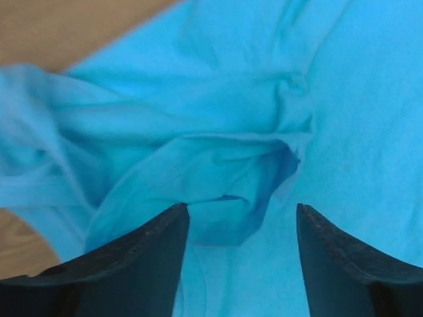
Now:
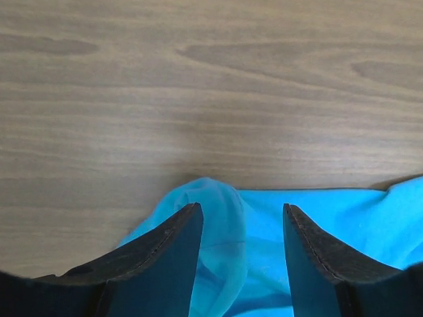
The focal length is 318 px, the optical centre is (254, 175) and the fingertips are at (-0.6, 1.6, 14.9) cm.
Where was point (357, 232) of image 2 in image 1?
[199, 47]
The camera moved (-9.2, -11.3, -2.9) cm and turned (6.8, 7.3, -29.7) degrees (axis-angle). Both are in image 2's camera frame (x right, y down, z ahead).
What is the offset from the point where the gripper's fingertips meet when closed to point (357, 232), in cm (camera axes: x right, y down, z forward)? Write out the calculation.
Same point in image 1: (199, 47)
Lens distortion: small
With the camera's turn undone = (199, 47) rotated by (-6.8, -7.3, 29.7) degrees = (222, 66)
Parallax in y = 66 − 232 = -166 px
Pixels from centre = 66 − 175 = -109 px
Depth = (focal length × move down − pixels from centre × move ahead) ÷ parallax = (318 × (-11.3) − (-109) × (-2.9)) ÷ (-166) = (-3593.4 − 316.1) ÷ (-166) = -3909.5 ÷ (-166) = 23.6 cm
Right of the camera = (x − centre x) × depth ÷ focal length = (357 − 254) × 23.6 ÷ 318 = 7.6 cm
Down from the camera = (y − centre y) × depth ÷ focal length = (232 − 175) × 23.6 ÷ 318 = 4.2 cm
From the fingertips = (right, down, depth) − fingertips = (7.6, 4.2, 23.6) − (-0.6, 1.6, 14.9) = (8.2, 2.6, 8.7) cm
Between the fingers? no
